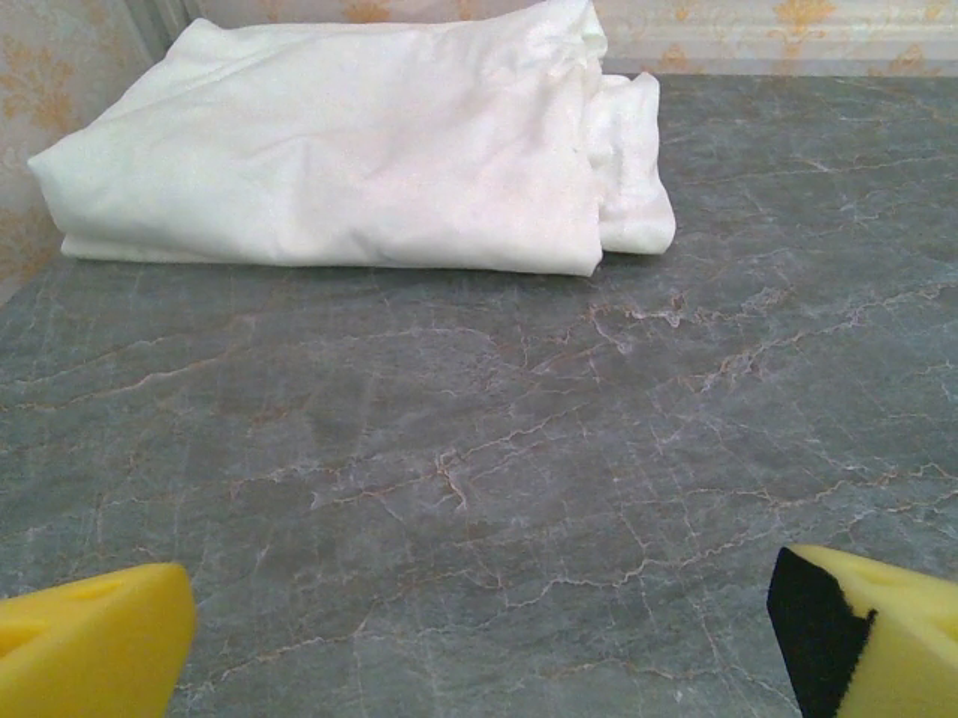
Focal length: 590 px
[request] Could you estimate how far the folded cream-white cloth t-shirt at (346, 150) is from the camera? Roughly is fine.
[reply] 10in
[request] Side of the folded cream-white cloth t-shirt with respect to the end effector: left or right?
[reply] left
